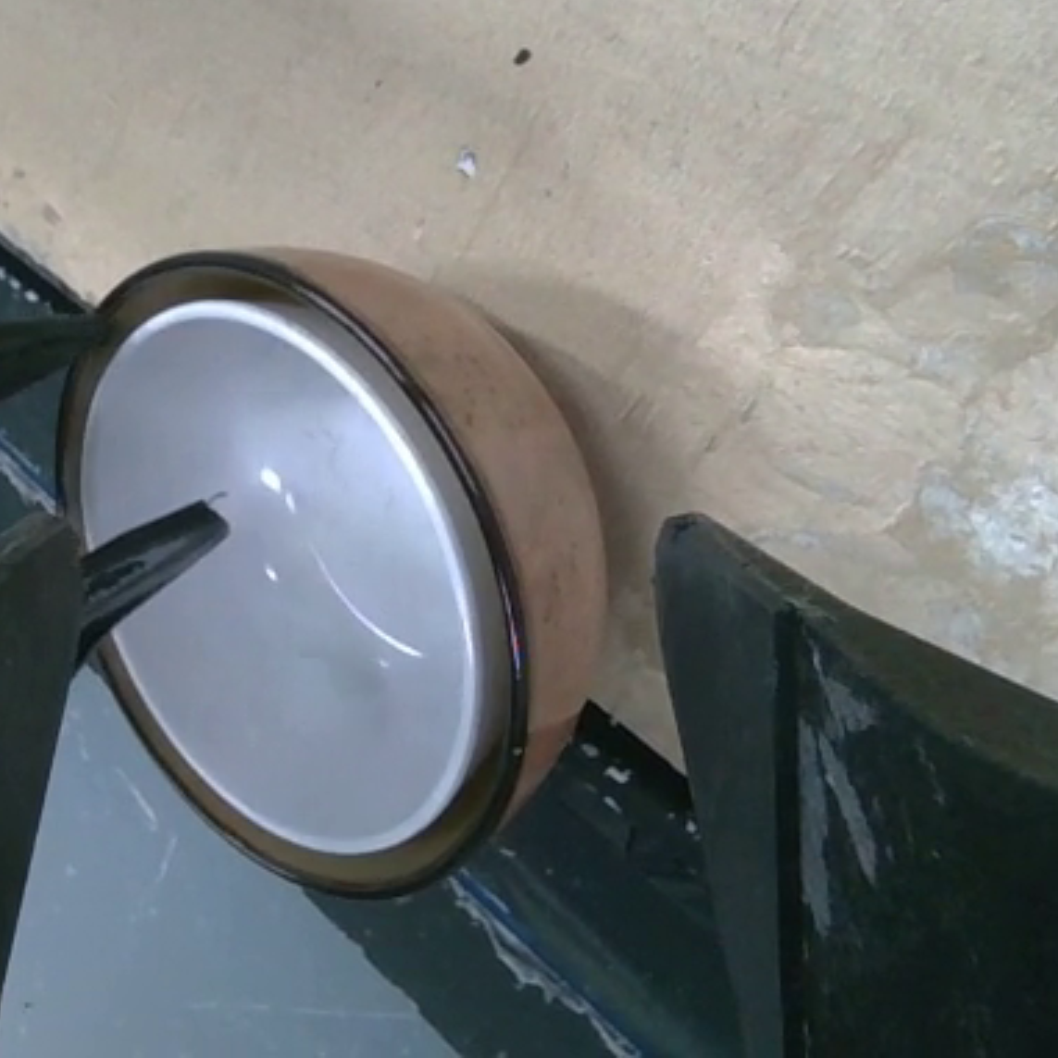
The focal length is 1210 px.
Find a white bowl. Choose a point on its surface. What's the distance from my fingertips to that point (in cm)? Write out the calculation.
Where the fingertips would meet: at (367, 534), depth ≈ 15.0 cm
White bowl: at (304, 667), depth ≈ 24.5 cm
Ahead = object depth − fingertip depth = 24.5 − 15.0 = 9.5 cm
Right of the fingertips ≈ -1.4 cm
Down from the fingertips ≈ 3.7 cm
Distance = √(ahead² + right² + down²) = √(9.5² + (-1.4)² + 3.7²) = 10.3 cm
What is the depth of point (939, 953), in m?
0.08
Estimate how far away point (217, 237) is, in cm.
31.6
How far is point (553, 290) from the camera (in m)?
0.25
